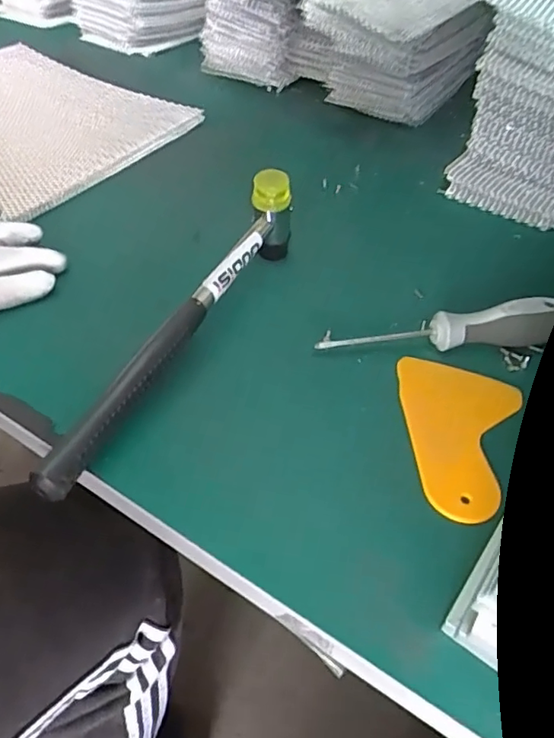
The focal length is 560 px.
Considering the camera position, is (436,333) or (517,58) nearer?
(436,333)

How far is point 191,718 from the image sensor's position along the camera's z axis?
83.2cm

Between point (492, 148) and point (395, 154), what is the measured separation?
3.60 inches

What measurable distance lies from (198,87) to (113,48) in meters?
0.129

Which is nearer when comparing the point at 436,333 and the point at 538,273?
the point at 436,333

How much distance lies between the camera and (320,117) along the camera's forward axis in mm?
573

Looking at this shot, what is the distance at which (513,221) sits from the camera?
0.453 metres

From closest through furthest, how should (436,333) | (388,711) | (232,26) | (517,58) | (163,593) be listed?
(436,333), (517,58), (163,593), (232,26), (388,711)

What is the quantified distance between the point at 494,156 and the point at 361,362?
254 mm

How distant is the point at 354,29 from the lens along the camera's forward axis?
466mm

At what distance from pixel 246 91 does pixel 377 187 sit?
0.733 feet

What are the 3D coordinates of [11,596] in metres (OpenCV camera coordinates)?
(-0.187, 0.160, 0.394)

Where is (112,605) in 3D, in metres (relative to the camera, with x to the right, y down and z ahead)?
(-0.129, 0.185, 0.441)

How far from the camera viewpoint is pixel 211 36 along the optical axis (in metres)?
0.611

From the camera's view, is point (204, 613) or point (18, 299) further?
point (204, 613)

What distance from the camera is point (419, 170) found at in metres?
0.502

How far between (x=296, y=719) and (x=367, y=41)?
0.868 meters

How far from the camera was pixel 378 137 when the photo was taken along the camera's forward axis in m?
0.549

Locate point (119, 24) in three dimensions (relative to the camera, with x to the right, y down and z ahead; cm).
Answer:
(-18.2, -39.8, 64.9)

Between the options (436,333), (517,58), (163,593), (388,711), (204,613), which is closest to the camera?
(436,333)

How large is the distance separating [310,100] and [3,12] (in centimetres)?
45.8

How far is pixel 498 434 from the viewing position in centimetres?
30.6

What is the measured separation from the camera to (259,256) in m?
0.399
